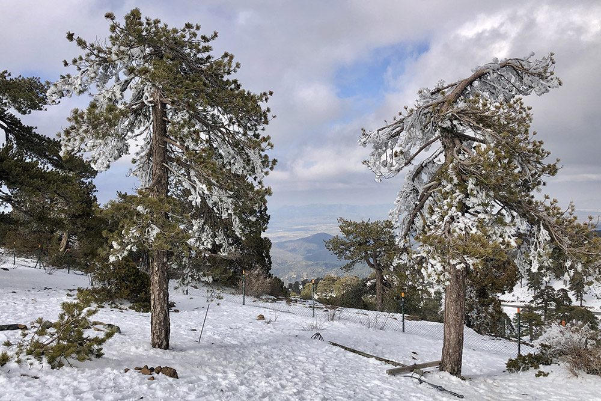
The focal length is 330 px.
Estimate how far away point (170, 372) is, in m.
6.16
